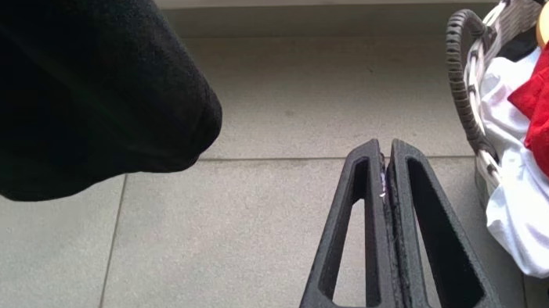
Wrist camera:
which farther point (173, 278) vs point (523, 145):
Point (173, 278)
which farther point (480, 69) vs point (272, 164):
Point (272, 164)
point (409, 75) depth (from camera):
33.0in
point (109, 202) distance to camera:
32.5in
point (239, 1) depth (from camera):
32.9in
